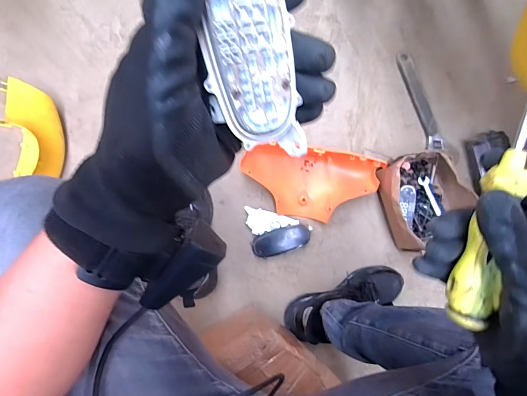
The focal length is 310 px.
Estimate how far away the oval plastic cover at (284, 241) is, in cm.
69.2
